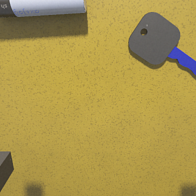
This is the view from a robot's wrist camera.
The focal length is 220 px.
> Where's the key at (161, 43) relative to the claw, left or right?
right
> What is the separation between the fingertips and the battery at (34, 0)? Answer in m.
roughly 0.086 m
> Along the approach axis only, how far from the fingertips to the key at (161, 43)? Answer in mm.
roughly 38 mm
